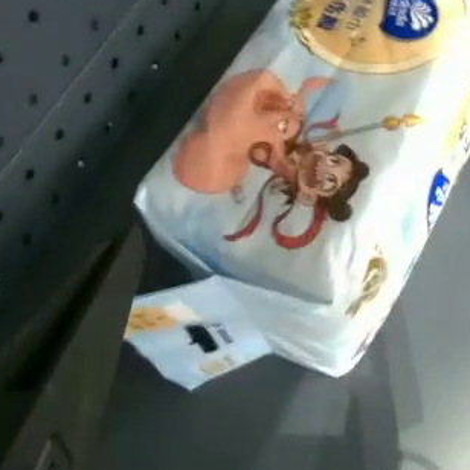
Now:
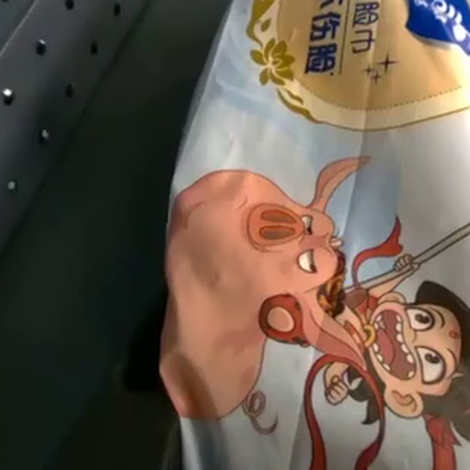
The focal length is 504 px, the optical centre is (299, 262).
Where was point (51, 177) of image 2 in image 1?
[137, 121]
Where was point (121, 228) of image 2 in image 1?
hidden
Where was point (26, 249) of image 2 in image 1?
[115, 168]
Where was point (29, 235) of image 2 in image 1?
[118, 159]
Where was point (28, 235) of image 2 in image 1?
[117, 159]
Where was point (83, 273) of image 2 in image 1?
hidden
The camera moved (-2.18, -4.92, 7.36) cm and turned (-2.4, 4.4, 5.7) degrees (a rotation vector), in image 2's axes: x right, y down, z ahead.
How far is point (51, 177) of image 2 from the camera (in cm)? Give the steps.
In image 1: (137, 121)
Lens distortion: small
With the camera's turn undone = (137, 121) rotated by (2.4, -4.4, -5.7) degrees = (76, 113)
Shift in y = 113 − 177 = -64 px
Pixels from centre = 113 − 262 = -149 px
Depth = (focal length × move down − pixels from centre × move ahead) / shift = (504 × (-4.92) − (-149) × 7.36) / (-64) = (-2479.68 − (-1096.64)) / (-64) = -1383.04 / (-64) = 21.6 cm
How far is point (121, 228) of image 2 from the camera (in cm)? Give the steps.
In image 1: hidden, so can't triangulate
Depth by eye ≈ 21.1 cm
